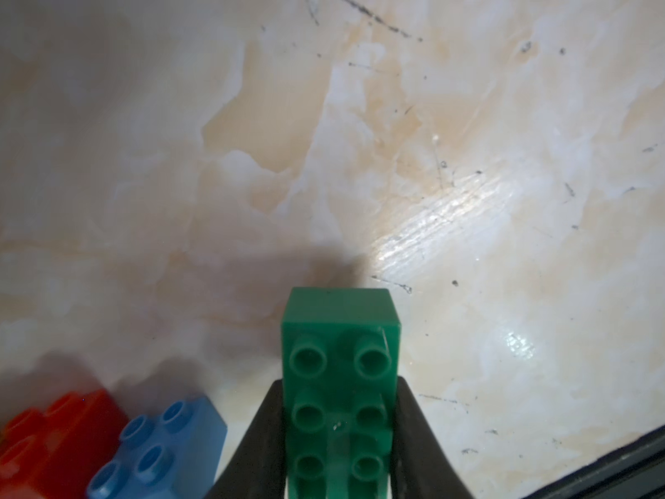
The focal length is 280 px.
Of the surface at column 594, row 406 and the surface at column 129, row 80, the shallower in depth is the surface at column 129, row 80.
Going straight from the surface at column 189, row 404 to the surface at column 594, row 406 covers 17.8 cm.
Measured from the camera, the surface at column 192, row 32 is 7.1 cm away.
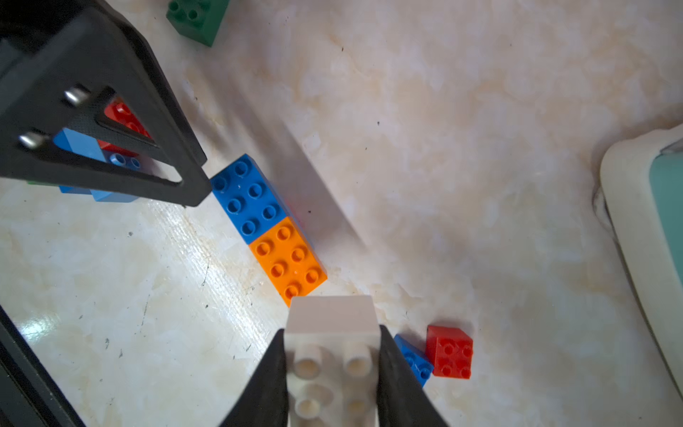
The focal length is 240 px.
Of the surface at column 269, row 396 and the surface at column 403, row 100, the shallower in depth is the surface at column 269, row 396.
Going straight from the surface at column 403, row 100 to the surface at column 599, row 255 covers 24.2 cm.
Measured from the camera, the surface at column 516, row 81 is 23.8 cm away.
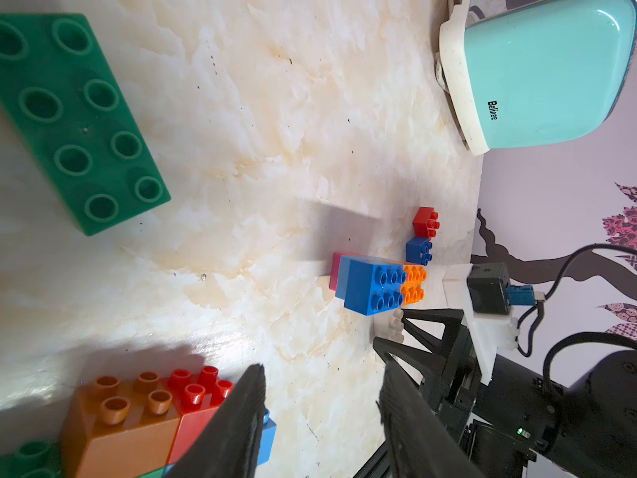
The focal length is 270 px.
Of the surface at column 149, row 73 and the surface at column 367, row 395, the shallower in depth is the surface at column 149, row 73.
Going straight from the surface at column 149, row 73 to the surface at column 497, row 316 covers 27.1 cm.
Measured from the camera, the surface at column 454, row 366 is 24.1 cm away.
